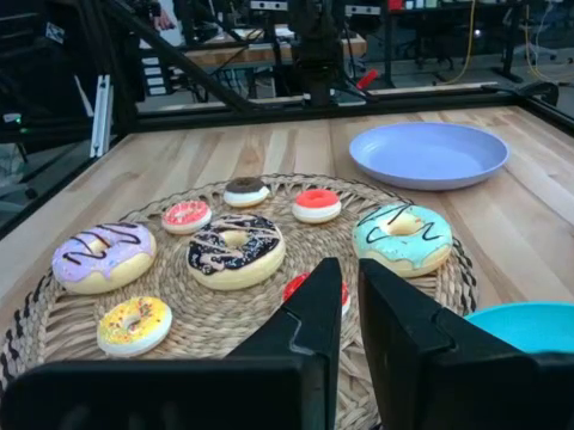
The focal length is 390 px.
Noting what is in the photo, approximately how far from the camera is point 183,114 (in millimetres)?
772

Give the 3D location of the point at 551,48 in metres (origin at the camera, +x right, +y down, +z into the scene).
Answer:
(2.942, -1.853, 4.043)

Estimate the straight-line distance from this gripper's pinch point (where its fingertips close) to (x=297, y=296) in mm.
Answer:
33

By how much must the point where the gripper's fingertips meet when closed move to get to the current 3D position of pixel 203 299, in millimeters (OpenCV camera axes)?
(-85, 49, 208)

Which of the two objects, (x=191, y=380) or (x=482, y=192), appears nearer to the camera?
(x=191, y=380)

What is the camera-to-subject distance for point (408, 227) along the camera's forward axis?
0.331 m

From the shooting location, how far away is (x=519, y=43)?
13.237 ft

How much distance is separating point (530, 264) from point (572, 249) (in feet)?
0.159

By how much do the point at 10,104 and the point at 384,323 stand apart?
35.11 inches

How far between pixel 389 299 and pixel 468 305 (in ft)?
0.759

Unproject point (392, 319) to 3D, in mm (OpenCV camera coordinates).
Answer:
(21, 20, 74)

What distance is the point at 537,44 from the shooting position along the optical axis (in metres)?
4.048

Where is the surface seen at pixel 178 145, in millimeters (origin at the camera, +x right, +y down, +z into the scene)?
(-179, -117, 667)

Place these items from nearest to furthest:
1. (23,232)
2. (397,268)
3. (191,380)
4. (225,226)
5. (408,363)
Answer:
1. (191,380)
2. (408,363)
3. (397,268)
4. (225,226)
5. (23,232)

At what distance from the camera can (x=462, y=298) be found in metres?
0.282

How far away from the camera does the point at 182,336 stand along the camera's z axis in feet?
0.937

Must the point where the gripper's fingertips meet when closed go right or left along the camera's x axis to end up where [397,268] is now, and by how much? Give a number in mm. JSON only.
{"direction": "right", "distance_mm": 66}

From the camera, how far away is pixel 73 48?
0.833 metres

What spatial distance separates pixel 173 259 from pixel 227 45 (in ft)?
4.941

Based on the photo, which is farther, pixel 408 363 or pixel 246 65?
pixel 246 65

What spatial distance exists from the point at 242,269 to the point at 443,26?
168.06 inches

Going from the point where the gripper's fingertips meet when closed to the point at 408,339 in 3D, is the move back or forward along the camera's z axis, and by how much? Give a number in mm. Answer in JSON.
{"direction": "back", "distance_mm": 42}

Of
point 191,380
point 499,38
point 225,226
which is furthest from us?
point 499,38

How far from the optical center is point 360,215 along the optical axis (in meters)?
0.401

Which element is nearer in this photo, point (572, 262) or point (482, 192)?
point (572, 262)

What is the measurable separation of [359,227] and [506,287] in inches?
4.93

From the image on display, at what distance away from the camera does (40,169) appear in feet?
9.160
